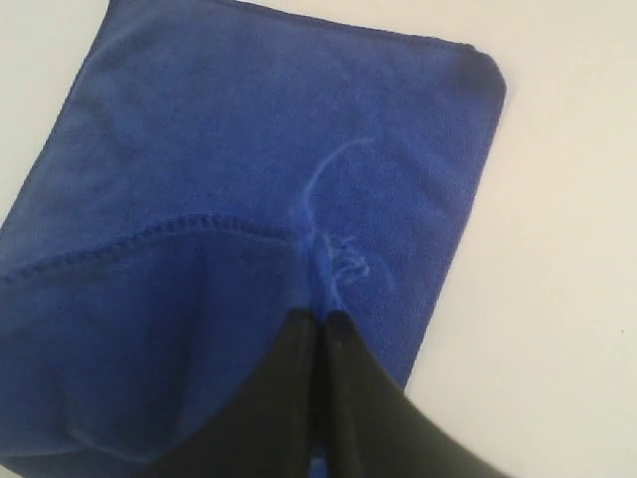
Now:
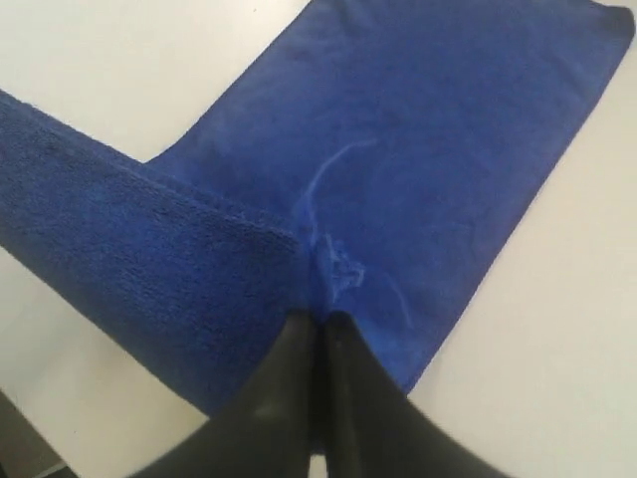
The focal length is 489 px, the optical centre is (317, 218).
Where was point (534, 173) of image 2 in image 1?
[397, 363]
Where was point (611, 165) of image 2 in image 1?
[502, 330]
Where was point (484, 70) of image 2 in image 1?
[306, 191]
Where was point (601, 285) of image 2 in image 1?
out of view
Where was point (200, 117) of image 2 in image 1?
out of view
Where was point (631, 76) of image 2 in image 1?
[512, 163]
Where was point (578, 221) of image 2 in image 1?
[468, 438]
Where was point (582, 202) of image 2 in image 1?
[469, 403]
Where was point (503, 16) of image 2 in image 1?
[320, 90]
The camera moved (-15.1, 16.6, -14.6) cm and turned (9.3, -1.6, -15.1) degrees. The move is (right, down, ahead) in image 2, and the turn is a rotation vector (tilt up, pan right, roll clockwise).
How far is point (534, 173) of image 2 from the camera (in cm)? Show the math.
Same point in image 1: (397, 363)
Lens distortion: small
Without the rotation = (397, 363) rotated by (-9.3, 1.6, 15.1) degrees = (362, 474)
Disparity in y = 474 − 173 = 301 px
Pixels from centre = 474 − 218 = 256 px
Depth = (focal length × move down − pixels from centre × move ahead) ÷ disparity = (489 × 16.6 − 256 × (-14.6)) ÷ 301 = (8117.4 − (-3737.6)) ÷ 301 = 11855 ÷ 301 = 39.4 cm
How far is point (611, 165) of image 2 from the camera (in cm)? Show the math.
Same point in image 1: (502, 330)
Lens distortion: small
Without the rotation = (502, 330) rotated by (-9.3, 1.6, 15.1) degrees = (480, 469)
Disparity in y = 469 − 165 = 304 px
Pixels from centre = 469 − 218 = 251 px
Depth = (focal length × move down − pixels from centre × move ahead) ÷ disparity = (489 × 16.6 − 251 × (-14.6)) ÷ 304 = (8117.4 − (-3664.6)) ÷ 304 = 11782 ÷ 304 = 38.8 cm
